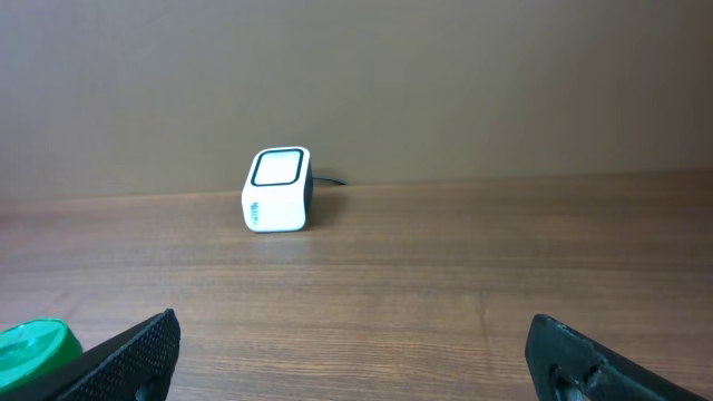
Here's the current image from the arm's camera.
Input: Estimate how far from the lens the surface at 353,181 is.
[A] 103.3 cm
[B] 64.2 cm
[C] 39.9 cm
Output: B
Input: Please tell me the depth of the surface at 341,325 as seen from the camera.
[A] 54.4 cm
[B] 34.8 cm
Output: B
Input: Which is farther out, the surface at 98,383 or the surface at 431,195?
[A] the surface at 431,195
[B] the surface at 98,383
Output: A
Input: how far away is the surface at 423,227 from the surface at 98,383
[A] 45.2 cm
[B] 28.5 cm
Output: A
Input: If I'm looking through this camera, how far away is the surface at 153,233?
[A] 19.0 cm
[B] 55.5 cm
[C] 32.4 cm
Output: B
Input: camera to the surface at 423,227 distance pls
[A] 49.4 cm
[B] 23.8 cm
[C] 102.8 cm
[D] 11.4 cm
Output: A
Input: is the surface at 572,202 closer than 20 cm to the camera
[A] Yes
[B] No
Output: B
Input: Measure how far the surface at 431,195 and the surface at 153,233 are from each other.
[A] 43.8 cm
[B] 86.2 cm
Output: A
